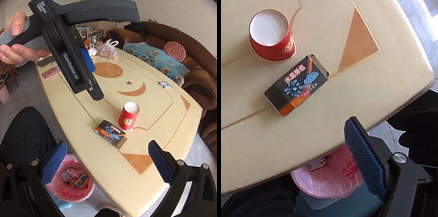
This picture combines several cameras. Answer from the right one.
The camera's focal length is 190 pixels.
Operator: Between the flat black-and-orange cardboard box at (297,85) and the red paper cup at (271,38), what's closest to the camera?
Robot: The red paper cup.
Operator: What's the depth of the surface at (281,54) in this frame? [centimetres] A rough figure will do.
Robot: Approx. 27 cm.
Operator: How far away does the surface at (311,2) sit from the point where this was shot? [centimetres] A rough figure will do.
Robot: Approx. 31 cm.
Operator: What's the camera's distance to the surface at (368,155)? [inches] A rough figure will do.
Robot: Approx. 4 in.
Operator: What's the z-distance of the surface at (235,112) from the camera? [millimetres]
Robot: Approx. 293 mm.
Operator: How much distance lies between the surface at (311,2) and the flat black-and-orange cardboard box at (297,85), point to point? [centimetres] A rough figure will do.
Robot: Approx. 16 cm.
